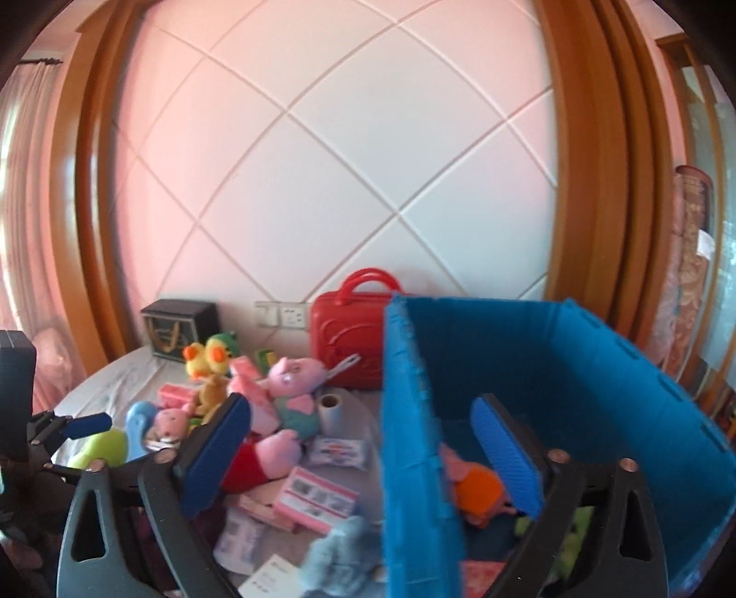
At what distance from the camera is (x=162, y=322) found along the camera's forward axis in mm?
730

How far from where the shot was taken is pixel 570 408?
434mm

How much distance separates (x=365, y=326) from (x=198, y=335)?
1.637 ft

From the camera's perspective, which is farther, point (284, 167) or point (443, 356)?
point (284, 167)

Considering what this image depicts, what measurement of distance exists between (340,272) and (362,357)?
0.813 ft

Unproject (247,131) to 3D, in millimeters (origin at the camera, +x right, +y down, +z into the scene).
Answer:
(-322, -508, 623)

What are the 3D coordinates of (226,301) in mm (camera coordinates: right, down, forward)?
(-433, -37, 825)

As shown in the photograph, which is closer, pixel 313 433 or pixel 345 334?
pixel 313 433

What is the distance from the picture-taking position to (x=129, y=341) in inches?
33.85

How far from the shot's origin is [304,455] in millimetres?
498

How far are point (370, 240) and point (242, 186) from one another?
1.303 feet

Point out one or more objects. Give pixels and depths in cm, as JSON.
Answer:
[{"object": "orange-dressed pig plush", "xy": [474, 488], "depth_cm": 34.7}]

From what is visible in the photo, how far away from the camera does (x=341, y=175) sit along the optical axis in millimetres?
668

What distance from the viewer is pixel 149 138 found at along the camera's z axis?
616mm

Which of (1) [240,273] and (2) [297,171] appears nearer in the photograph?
(2) [297,171]

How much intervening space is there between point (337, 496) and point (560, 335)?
0.537 m

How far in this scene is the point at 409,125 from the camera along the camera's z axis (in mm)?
602

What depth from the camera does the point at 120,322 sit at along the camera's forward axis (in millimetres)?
804
